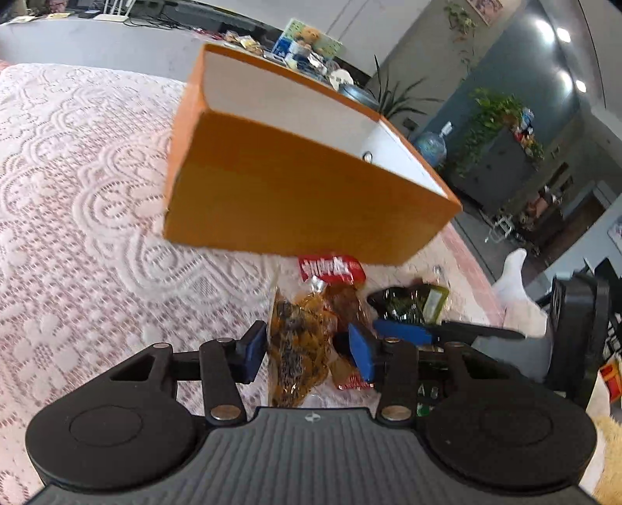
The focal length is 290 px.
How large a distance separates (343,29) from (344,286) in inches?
74.47

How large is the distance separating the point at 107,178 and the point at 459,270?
0.53 meters

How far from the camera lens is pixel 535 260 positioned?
12.672 ft

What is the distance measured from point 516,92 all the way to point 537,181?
203.8 cm

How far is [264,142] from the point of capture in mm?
160

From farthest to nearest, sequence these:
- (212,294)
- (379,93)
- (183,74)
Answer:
(379,93)
(183,74)
(212,294)

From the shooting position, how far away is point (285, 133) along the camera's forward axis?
160 mm

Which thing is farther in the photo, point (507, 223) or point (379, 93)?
point (507, 223)

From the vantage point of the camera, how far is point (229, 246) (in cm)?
22.7

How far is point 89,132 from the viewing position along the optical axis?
21.9cm

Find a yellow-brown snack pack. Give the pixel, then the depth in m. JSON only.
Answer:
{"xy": [299, 342], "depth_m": 0.138}

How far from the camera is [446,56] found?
1649mm

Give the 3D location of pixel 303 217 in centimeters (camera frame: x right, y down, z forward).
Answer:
(-0.7, -3.3, 22.6)

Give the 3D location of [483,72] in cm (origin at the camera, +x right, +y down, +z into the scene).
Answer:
(144.2, -158.4, 175.3)

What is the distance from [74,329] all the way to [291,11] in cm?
188.1

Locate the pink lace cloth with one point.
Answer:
(78,194)

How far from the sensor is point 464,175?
2418 millimetres

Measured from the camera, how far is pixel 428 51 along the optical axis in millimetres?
1609

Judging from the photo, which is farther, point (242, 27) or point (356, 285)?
point (242, 27)
